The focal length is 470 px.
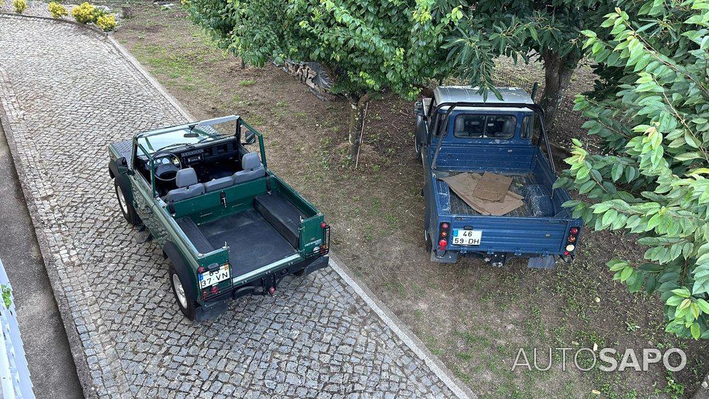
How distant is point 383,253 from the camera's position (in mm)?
7867

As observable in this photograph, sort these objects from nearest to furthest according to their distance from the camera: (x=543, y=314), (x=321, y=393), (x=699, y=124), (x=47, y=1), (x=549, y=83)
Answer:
(x=699, y=124) < (x=321, y=393) < (x=543, y=314) < (x=549, y=83) < (x=47, y=1)

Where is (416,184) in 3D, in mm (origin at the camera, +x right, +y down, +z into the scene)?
(1275, -303, 9555)

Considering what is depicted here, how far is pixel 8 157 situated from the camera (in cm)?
985

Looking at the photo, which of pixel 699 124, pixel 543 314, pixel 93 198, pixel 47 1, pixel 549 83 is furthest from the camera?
pixel 47 1

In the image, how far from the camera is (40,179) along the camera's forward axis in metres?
9.09

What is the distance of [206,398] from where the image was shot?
17.9ft

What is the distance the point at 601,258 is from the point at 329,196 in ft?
16.2

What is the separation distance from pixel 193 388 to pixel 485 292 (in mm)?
4346

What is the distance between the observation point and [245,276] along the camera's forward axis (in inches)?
233

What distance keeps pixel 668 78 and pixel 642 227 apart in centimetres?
151

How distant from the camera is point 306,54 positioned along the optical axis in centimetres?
793

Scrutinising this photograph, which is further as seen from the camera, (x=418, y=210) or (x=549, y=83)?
(x=549, y=83)

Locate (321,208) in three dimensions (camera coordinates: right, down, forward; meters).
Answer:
(-0.63, 0.16, 8.78)

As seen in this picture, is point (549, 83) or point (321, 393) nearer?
point (321, 393)

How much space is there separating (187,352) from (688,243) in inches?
221

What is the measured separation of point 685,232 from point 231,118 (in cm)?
589

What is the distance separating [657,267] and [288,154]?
7563 mm

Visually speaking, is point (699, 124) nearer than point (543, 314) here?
Yes

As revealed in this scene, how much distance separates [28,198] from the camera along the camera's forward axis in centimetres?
852

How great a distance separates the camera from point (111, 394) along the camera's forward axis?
18.0 feet

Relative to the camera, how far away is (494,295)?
715cm

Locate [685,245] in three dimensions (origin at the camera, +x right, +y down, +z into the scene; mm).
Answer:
(2810, 388, 3953)
